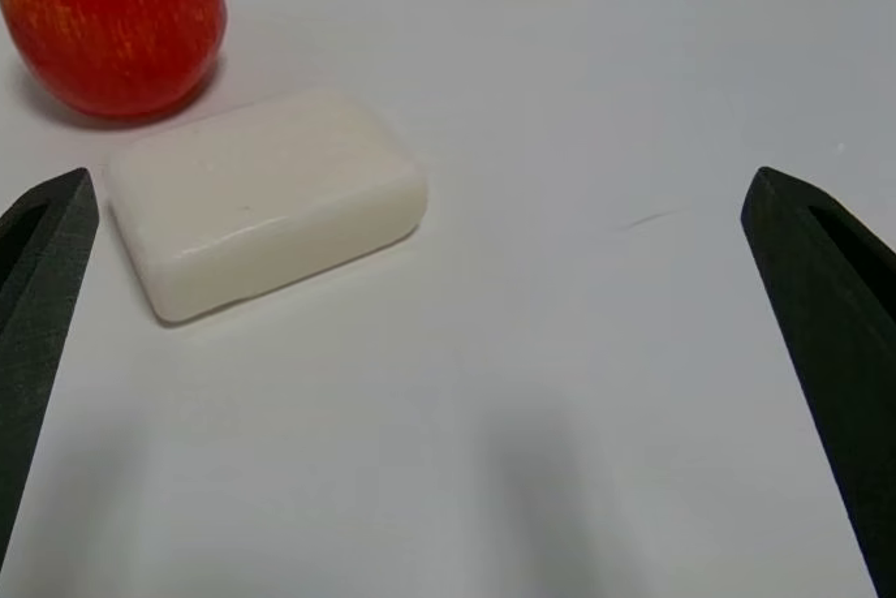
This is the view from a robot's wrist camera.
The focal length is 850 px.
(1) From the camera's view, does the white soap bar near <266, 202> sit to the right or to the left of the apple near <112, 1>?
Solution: right
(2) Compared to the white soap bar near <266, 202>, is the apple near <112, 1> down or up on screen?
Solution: up
